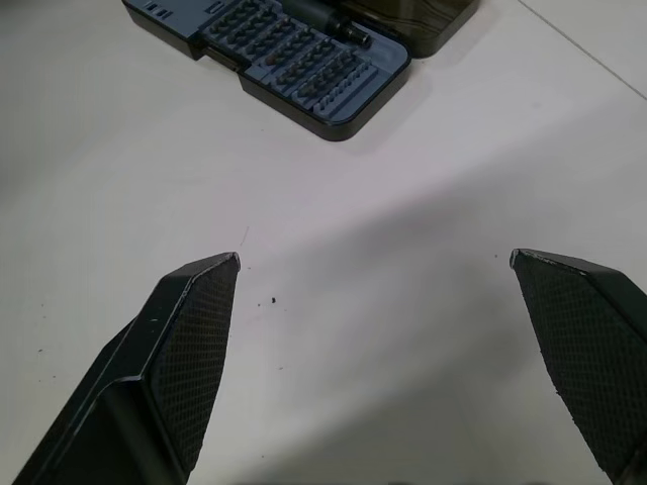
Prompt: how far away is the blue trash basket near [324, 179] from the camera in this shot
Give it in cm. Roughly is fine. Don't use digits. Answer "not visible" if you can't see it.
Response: not visible

